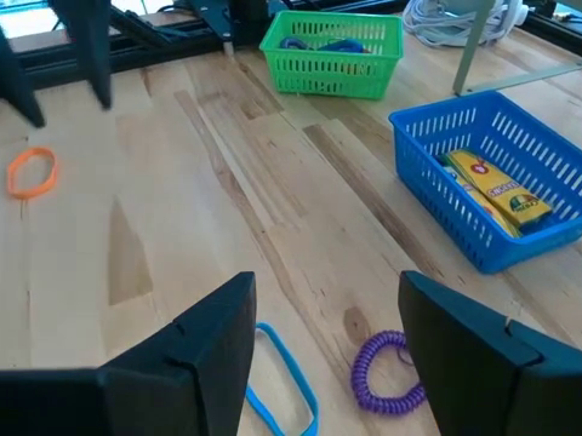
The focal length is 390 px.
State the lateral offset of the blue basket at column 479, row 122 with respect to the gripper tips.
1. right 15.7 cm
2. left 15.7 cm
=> 1. right 15.7 cm
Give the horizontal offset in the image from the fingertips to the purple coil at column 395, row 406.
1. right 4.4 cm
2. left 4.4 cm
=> 1. right 4.4 cm
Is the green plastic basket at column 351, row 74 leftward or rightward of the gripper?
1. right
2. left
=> 1. right
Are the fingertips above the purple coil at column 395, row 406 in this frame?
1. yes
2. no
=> 1. yes
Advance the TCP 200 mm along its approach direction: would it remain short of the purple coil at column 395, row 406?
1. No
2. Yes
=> 1. No
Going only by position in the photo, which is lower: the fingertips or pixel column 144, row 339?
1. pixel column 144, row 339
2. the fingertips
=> 1. pixel column 144, row 339
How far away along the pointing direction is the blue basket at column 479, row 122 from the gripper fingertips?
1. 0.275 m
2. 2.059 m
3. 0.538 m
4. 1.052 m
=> 1. 0.275 m
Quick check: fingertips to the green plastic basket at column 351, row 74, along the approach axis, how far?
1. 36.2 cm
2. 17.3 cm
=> 1. 36.2 cm
